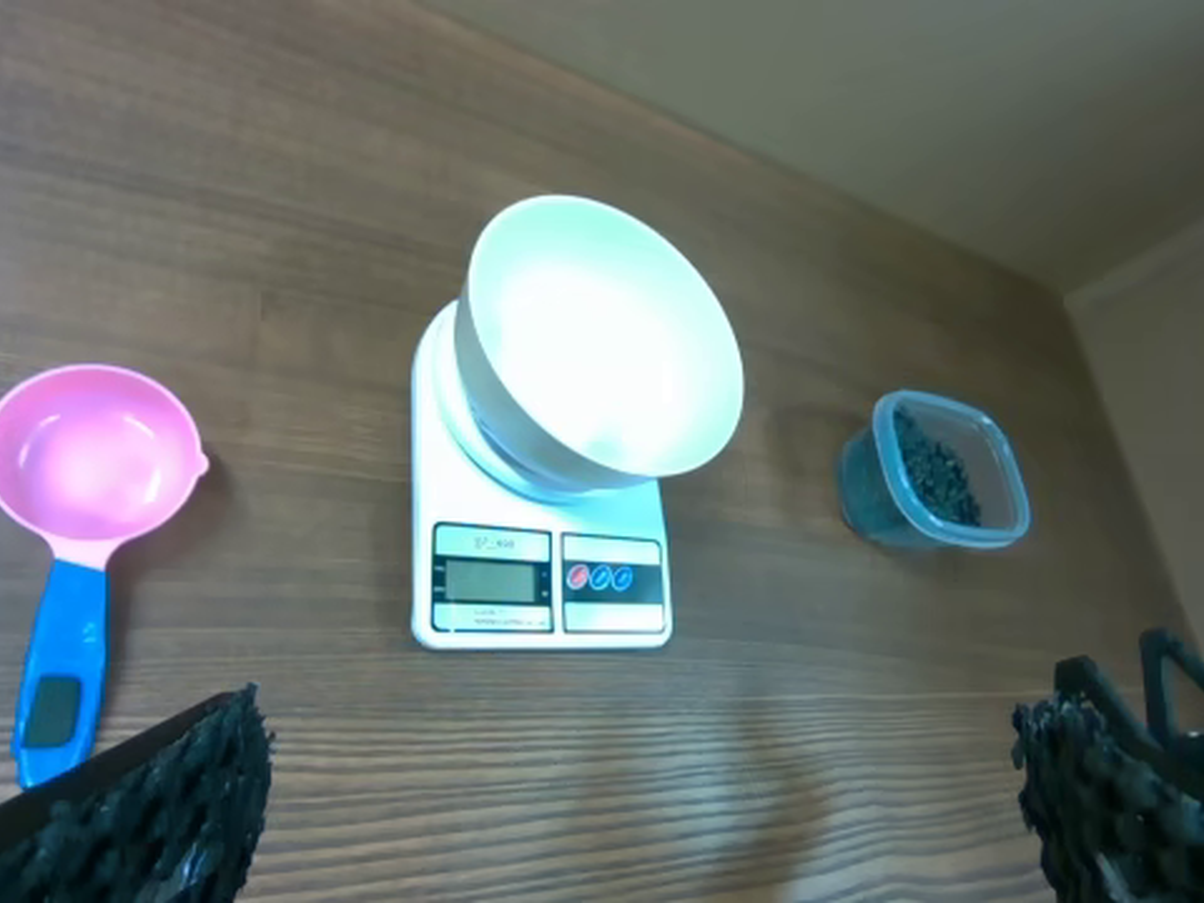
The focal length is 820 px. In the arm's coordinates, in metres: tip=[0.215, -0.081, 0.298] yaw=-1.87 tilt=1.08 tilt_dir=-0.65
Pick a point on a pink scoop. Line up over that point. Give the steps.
Pink scoop: pixel (86, 442)
Spot straight below the gripper: (233, 858)
Error right in the picture ≈ -0.101 m
Error up in the picture ≈ 0.156 m
Picture right, in the arm's axes = (cos(yaw), sin(yaw)) = (cos(-1.87), sin(-1.87)) = (-0.295, -0.956)
Picture up, in the arm's axes = (-sin(yaw), cos(yaw)) = (0.956, -0.295)
Move = error right * picture right + error up * picture up = -0.101 * (-0.295, -0.956) + 0.156 * (0.956, -0.295) = (0.179, 0.051) m
Goal = tip + move = (0.215, -0.081) + (0.179, 0.051) = (0.394, -0.030) m
Length of the move = sqrt(0.179^2 + 0.051^2) = 0.186 m
Lined up to begin with (within 0.02 m)? 0.186 >= 0.02, so no
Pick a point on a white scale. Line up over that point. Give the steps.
White scale: pixel (538, 560)
Spot straight below the gripper: (233, 858)
Error right in the picture ≈ 0.112 m
Error up in the picture ≈ 0.150 m
Picture right, in the arm's axes = (cos(yaw), sin(yaw)) = (cos(-1.87), sin(-1.87)) = (-0.295, -0.956)
Picture up, in the arm's axes = (-sin(yaw), cos(yaw)) = (0.956, -0.295)
Move = error right * picture right + error up * picture up = 0.112 * (-0.295, -0.956) + 0.150 * (0.956, -0.295) = (0.110, -0.151) m
Goal = tip + move = (0.215, -0.081) + (0.110, -0.151) = (0.325, -0.232) m
Length of the move = sqrt(0.110^2 + (-0.151)^2) = 0.187 m
Lined up to begin with (within 0.02 m)? 0.187 >= 0.02, so no
